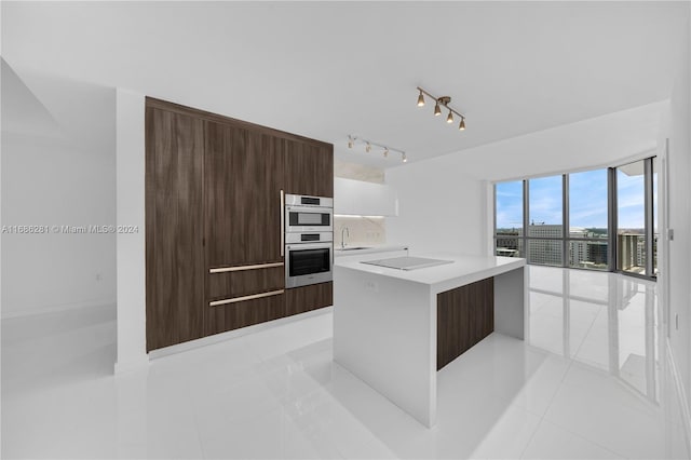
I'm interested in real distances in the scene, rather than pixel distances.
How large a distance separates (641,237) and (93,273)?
9.49m

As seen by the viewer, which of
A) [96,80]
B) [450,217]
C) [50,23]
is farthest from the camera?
[450,217]

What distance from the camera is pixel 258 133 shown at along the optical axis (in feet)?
10.2

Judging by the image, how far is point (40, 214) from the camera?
152 inches

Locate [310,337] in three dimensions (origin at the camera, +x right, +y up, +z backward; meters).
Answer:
(-0.36, -1.10, -2.87)

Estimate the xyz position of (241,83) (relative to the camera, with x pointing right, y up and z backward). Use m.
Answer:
(-0.85, 1.19, -2.28)

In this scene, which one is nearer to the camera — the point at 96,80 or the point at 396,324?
the point at 396,324

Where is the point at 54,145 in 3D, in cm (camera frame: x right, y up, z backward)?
(-406, 118, -393)

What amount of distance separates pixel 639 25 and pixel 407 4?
140 cm

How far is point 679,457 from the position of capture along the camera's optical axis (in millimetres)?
1271

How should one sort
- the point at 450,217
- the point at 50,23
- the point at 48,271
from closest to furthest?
the point at 50,23 → the point at 48,271 → the point at 450,217

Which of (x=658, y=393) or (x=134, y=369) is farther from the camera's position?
(x=134, y=369)

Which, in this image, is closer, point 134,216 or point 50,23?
point 50,23

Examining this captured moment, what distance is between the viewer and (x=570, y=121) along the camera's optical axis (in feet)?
10.1

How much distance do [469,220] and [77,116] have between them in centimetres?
629

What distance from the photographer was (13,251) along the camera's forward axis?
12.2 ft

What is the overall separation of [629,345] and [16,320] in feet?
22.0

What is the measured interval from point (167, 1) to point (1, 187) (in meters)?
4.16

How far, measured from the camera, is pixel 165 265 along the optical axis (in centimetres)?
248

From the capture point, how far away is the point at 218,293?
9.13 ft

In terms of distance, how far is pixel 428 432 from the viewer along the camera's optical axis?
4.90 feet

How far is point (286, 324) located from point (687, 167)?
3437 mm

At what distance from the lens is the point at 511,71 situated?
83.8 inches
